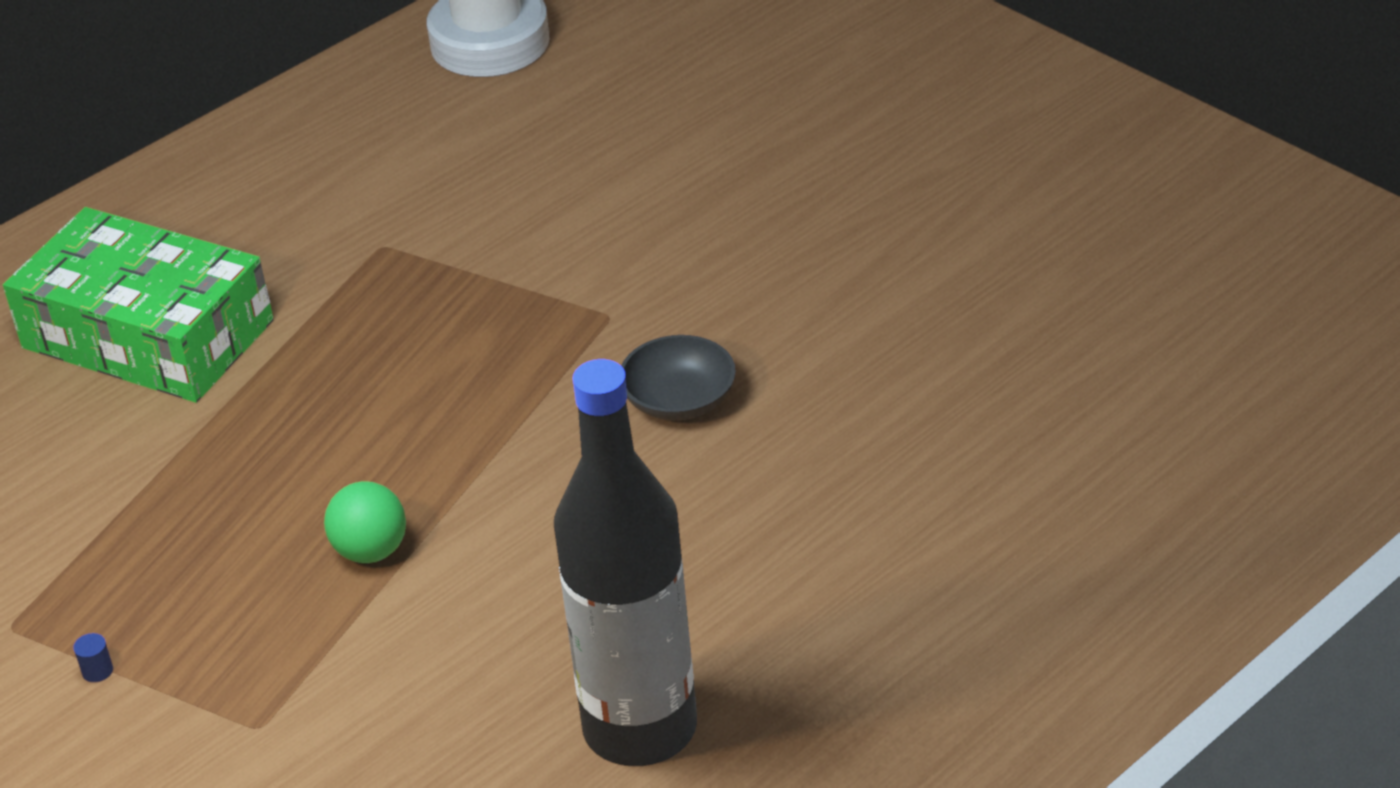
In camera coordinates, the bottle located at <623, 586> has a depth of 5.2 ft.
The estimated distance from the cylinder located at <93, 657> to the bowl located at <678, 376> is 1.6 ft.
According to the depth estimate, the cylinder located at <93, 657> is 5.8 ft from the camera.
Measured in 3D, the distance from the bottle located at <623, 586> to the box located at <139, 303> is 1.9 ft.
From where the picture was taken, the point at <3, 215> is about 11.2 ft away.
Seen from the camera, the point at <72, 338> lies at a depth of 6.6 ft.
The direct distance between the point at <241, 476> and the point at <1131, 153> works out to 2.5 ft.
